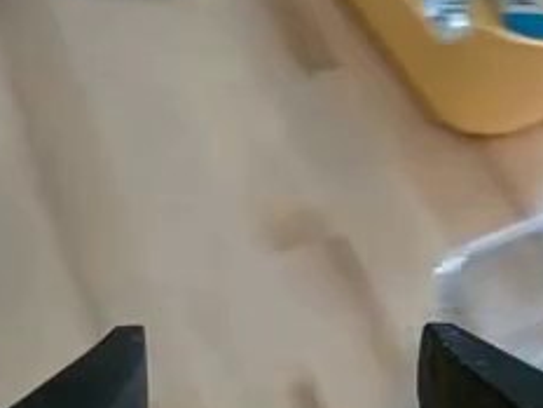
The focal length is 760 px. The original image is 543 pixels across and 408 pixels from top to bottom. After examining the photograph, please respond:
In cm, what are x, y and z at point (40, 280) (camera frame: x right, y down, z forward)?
(-9.6, 3.2, 31.1)

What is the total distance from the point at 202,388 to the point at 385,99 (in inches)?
7.28

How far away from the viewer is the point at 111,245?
326 millimetres

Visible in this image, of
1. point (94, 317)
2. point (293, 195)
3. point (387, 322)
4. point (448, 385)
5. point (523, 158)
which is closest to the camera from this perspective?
point (448, 385)

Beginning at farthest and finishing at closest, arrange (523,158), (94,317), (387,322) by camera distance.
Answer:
(523,158)
(387,322)
(94,317)

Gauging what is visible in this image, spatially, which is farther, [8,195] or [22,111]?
[22,111]

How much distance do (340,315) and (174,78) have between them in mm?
149

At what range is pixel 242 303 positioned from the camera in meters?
0.321

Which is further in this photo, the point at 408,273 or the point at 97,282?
the point at 408,273

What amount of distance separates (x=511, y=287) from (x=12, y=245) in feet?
0.723

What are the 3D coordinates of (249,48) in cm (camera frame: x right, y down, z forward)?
(-1.2, -8.2, 40.7)

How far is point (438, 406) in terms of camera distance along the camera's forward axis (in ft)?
0.325

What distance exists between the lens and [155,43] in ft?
1.303

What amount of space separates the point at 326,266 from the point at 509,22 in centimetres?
19.6

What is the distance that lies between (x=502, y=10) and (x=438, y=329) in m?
0.375

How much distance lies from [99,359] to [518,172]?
332mm

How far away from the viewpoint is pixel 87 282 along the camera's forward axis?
0.314 metres

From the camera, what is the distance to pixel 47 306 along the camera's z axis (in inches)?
12.01

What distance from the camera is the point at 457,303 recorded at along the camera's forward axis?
0.338 metres

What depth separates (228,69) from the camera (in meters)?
0.396

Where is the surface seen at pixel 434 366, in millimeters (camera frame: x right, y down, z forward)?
(21, 22, 101)

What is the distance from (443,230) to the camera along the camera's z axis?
0.360m

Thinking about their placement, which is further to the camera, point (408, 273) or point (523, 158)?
point (523, 158)
